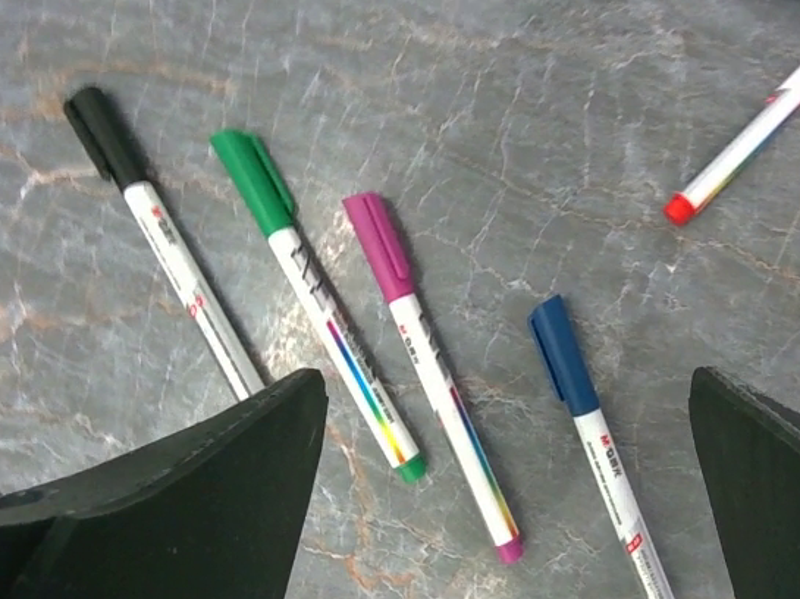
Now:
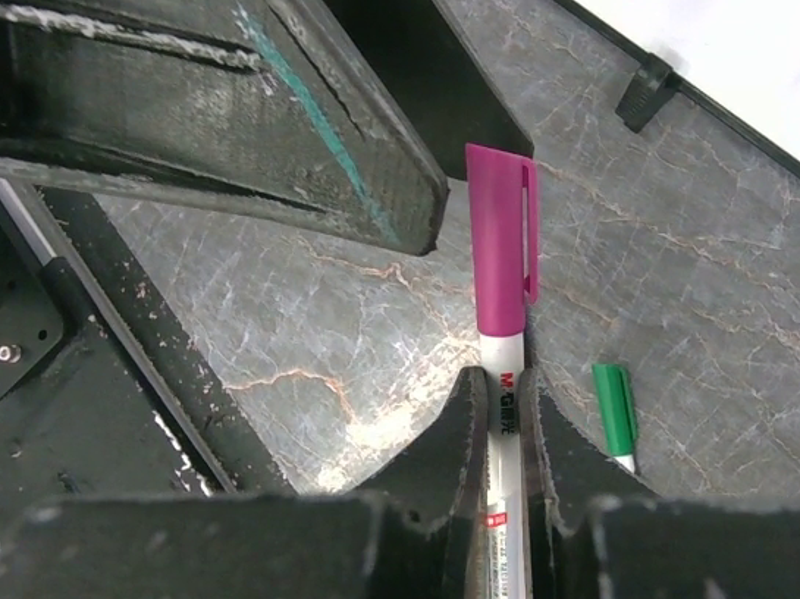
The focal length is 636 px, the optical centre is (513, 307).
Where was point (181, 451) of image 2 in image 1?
out of view
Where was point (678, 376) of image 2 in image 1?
[321, 122]
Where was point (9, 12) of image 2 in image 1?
out of view
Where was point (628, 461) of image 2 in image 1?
[288, 236]
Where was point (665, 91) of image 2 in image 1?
out of view
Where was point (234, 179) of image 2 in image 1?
moved
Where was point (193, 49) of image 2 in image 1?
out of view
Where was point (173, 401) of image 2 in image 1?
out of view
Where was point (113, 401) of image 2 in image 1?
out of view
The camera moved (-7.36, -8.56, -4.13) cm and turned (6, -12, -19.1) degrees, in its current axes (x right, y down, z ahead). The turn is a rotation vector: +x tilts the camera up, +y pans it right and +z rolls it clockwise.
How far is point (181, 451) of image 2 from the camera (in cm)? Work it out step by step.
Same point in image 1: out of view, so can't triangulate
Depth by eye ≈ 33.3 cm
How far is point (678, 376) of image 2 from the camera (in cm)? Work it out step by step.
Same point in image 1: (321, 122)
Lens distortion: small
With the camera's turn undone = (321, 122) rotated by (-6, 12, 19.1) degrees = (516, 168)
Disparity in y = 168 - 376 = -208 px
Pixels from centre = 168 - 307 = -139 px
Depth = (focal length · move down - pixels from centre · move ahead) / disparity = (636 · (-8.56) - (-139) · (-4.13)) / (-208) = (-5444.16 - 574.07) / (-208) = -6018.23 / (-208) = 28.9 cm
